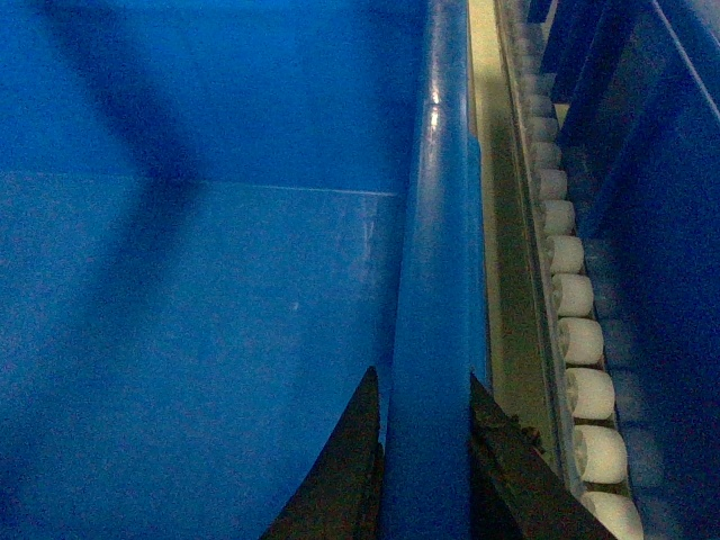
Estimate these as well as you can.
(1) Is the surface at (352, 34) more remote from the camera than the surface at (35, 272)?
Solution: No
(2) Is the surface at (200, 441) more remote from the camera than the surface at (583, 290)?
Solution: No
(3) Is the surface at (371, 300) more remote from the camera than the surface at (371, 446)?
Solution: Yes
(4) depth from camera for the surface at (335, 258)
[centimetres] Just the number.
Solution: 29.9
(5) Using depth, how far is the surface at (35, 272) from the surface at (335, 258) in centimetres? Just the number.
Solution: 20.6
